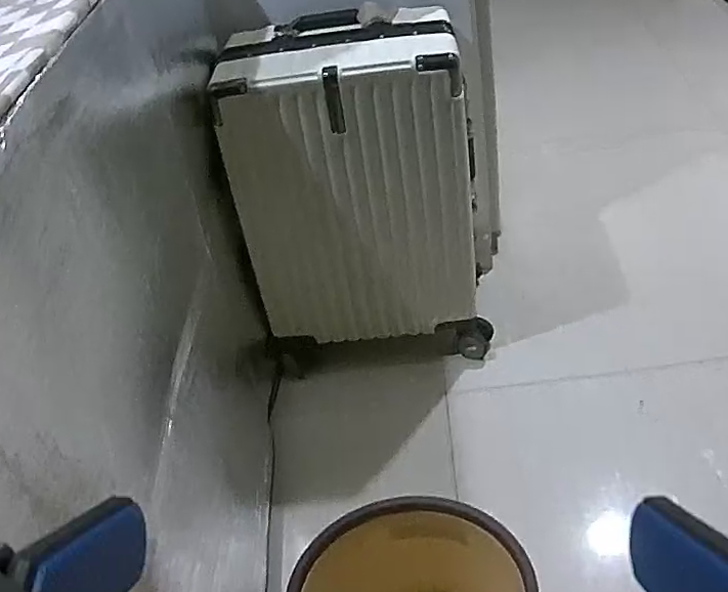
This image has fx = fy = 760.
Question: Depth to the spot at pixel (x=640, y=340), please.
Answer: Somewhere near 125 cm.

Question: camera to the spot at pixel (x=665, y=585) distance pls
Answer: It's about 11 cm away.

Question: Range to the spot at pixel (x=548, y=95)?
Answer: The depth is 196 cm.

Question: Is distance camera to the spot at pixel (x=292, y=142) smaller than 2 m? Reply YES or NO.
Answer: YES

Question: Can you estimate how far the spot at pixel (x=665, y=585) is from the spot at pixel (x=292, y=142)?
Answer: Roughly 96 cm.

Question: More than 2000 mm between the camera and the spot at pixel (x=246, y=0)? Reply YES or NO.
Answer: NO

